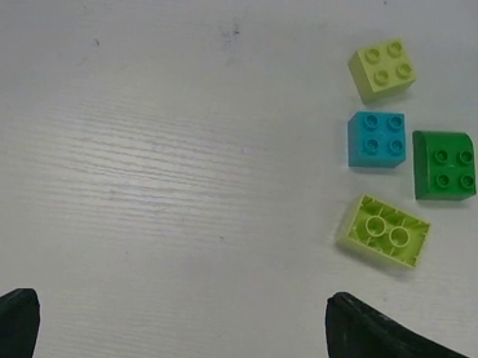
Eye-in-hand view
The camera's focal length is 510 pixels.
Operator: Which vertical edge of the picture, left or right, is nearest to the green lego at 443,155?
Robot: right
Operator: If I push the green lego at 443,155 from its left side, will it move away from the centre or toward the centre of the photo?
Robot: away from the centre
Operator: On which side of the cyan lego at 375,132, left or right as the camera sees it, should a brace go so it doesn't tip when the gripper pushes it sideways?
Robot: right
